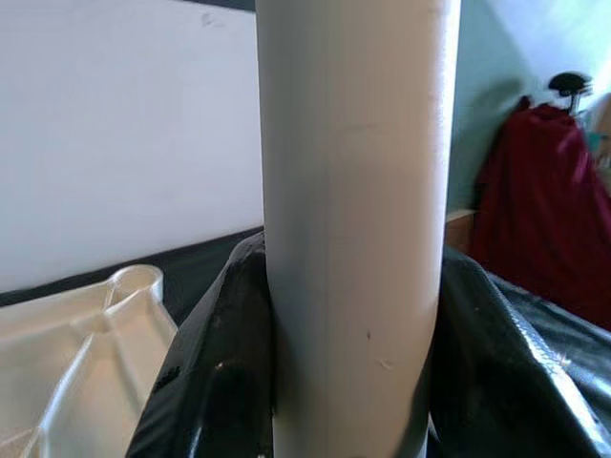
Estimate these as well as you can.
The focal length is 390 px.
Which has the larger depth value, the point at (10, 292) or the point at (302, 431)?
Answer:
point at (10, 292)
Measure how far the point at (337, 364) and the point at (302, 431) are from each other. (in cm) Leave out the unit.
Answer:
1.7
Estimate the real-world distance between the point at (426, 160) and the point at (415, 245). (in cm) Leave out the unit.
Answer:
1.3
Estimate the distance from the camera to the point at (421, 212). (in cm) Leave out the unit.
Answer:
6.1
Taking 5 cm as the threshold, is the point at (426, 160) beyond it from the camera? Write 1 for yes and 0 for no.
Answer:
1
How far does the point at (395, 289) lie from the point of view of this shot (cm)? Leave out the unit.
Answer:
6.2
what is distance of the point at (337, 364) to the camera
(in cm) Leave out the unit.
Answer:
6.4
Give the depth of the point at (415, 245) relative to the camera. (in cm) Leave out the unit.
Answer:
6.2
